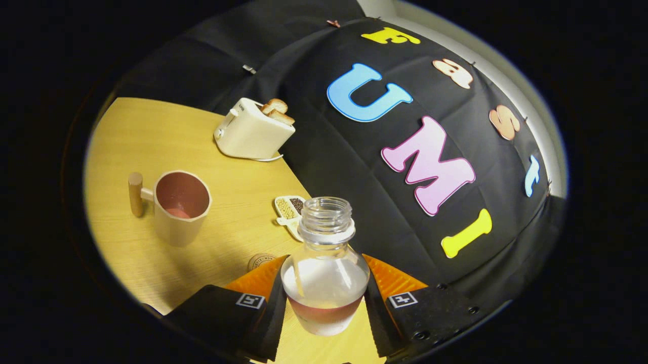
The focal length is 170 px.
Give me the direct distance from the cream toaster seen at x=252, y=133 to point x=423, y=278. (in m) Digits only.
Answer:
0.961
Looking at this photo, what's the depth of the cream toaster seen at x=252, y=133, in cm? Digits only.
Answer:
38.6
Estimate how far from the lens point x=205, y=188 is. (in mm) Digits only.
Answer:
166
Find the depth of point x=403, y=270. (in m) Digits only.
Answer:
0.607
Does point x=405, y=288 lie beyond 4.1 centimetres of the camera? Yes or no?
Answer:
yes
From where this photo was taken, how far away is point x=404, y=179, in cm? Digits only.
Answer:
57.6
